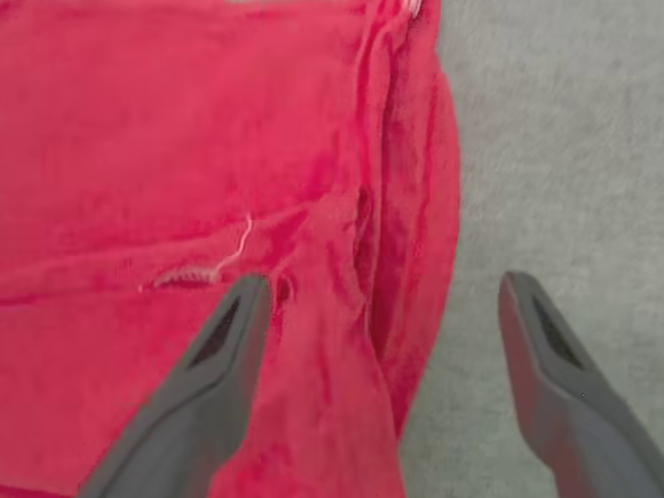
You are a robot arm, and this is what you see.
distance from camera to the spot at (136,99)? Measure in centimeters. 22
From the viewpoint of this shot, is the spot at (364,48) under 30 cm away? Yes
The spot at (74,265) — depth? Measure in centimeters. 21
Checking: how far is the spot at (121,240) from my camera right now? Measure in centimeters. 21
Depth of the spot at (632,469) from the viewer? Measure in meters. 0.07
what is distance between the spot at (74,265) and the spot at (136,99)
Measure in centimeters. 7
